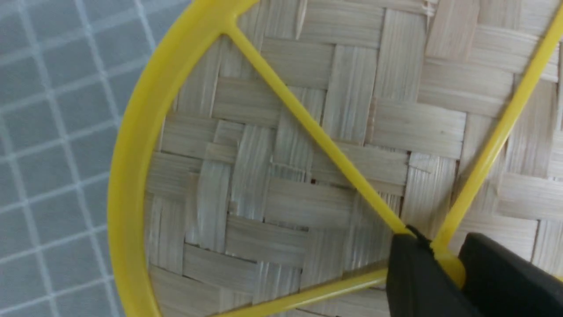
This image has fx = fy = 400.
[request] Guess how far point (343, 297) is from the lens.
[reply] About 12.6 centimetres from the camera.
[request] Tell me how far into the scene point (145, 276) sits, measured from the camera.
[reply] Roughly 14.1 centimetres from the viewpoint.
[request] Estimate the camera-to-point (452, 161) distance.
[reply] Its depth is about 11.8 centimetres.
